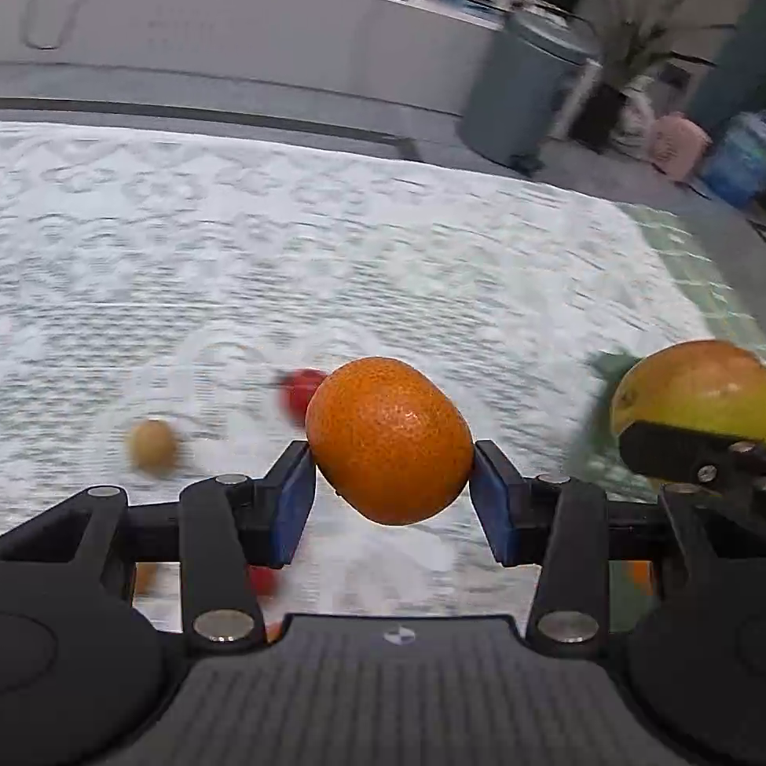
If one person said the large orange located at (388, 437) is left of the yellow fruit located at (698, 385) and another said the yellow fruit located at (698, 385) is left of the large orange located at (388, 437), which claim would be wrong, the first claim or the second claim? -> the second claim
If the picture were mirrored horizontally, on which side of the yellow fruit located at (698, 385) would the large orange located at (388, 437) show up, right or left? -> right
